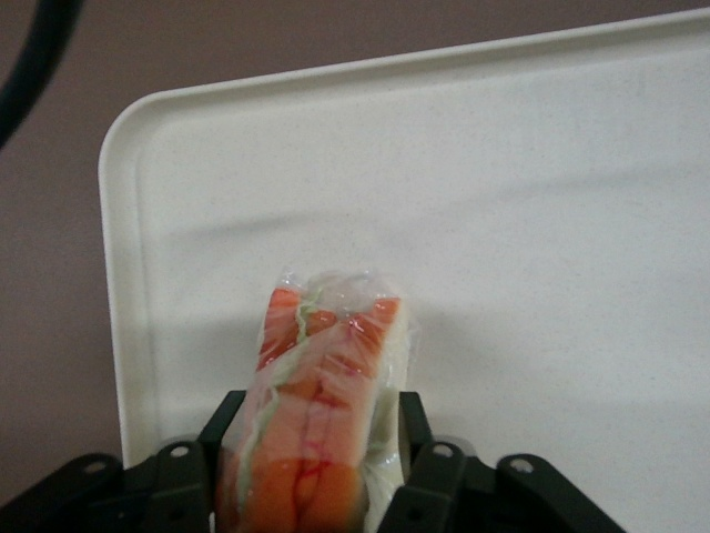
**Give the fingertip-relative position of the cream tray near (555, 166), gripper frame. In mm, please.**
93 to the right / 93 up / 27 forward

